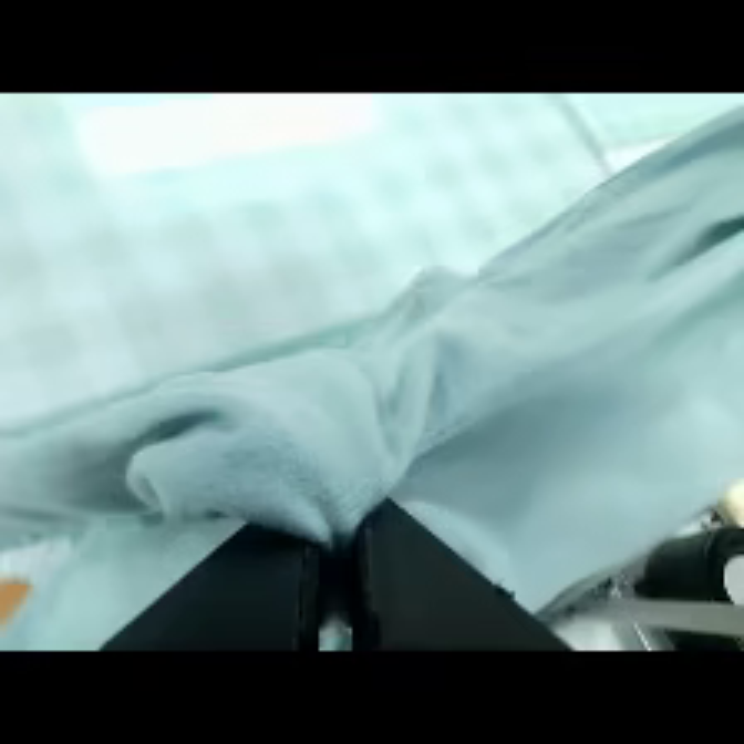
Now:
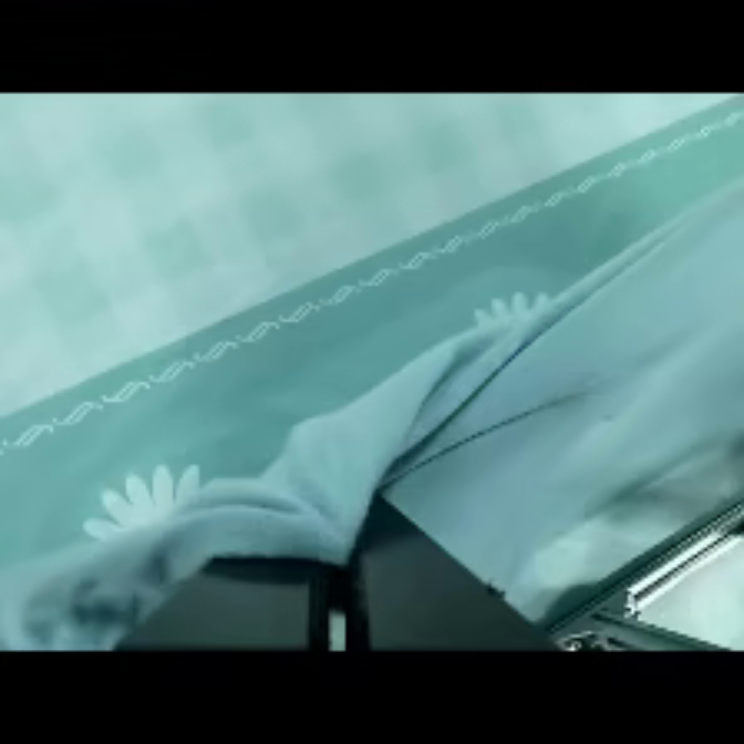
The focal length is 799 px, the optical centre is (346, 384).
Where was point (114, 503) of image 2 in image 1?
out of view
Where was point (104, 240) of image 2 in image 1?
out of view
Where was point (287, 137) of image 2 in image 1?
[131, 243]
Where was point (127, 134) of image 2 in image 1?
out of view
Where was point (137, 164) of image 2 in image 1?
out of view
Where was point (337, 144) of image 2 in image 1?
[177, 251]
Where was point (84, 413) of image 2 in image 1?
out of view
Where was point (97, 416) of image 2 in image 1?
out of view
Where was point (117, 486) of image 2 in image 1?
out of view
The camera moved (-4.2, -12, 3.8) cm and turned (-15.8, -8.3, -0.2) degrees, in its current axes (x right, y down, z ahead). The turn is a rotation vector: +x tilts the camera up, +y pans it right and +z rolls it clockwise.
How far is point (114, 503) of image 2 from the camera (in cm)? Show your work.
Same point in image 1: out of view, so can't triangulate
Depth ≈ 54.5 cm
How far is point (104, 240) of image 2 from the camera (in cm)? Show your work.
Same point in image 1: out of view, so can't triangulate
Depth ≈ 56.9 cm
